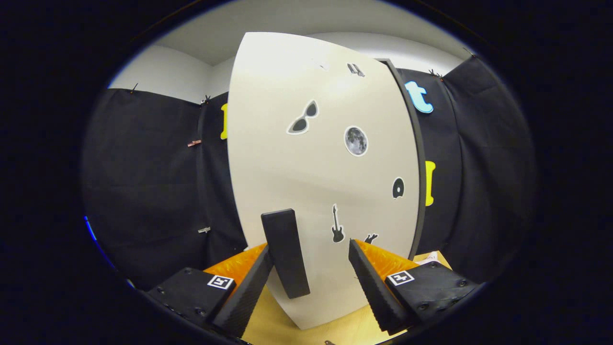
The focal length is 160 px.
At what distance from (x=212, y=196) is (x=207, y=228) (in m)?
0.26

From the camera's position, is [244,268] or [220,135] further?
[220,135]

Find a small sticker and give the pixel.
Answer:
(370,237)

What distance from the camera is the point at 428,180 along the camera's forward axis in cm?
71.7

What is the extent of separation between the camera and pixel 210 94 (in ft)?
3.03

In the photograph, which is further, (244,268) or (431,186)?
(431,186)

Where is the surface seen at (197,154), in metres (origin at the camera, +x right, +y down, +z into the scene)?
(-0.771, -0.194, 0.861)

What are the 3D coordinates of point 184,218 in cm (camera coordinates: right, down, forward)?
(-75.9, 27.3, 69.3)

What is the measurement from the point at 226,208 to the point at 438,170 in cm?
132.2

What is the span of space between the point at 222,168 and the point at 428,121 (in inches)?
51.22

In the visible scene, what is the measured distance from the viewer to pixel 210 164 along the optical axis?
868 mm

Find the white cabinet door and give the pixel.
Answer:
(315, 177)

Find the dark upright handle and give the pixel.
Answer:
[286, 253]

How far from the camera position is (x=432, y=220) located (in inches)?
28.37

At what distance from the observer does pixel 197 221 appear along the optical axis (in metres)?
0.80

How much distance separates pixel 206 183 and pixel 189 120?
0.54m

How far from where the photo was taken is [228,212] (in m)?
0.87

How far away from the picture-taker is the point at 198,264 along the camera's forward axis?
65.8cm

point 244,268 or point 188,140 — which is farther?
point 188,140

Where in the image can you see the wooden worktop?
(273,321)

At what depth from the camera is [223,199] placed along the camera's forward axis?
34.18 inches
